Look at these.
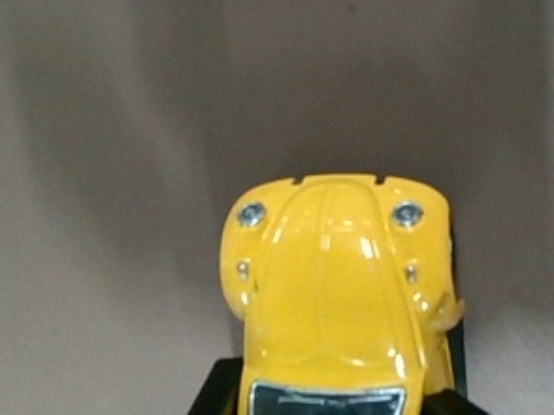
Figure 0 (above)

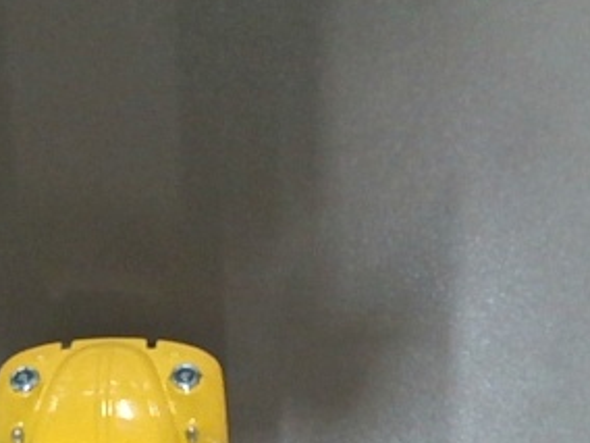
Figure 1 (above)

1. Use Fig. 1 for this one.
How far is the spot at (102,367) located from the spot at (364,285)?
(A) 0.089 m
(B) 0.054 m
(B)
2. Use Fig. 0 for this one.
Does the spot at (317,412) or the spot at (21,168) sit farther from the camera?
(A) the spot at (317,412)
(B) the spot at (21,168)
(B)
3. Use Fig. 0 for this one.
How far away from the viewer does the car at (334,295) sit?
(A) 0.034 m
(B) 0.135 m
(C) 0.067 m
(B)
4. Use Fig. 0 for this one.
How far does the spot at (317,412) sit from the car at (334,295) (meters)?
0.020 m.
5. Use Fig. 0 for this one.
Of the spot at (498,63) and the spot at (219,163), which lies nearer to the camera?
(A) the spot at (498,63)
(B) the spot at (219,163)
(A)
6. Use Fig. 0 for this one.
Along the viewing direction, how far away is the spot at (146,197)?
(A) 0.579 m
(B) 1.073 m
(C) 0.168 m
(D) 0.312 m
(C)
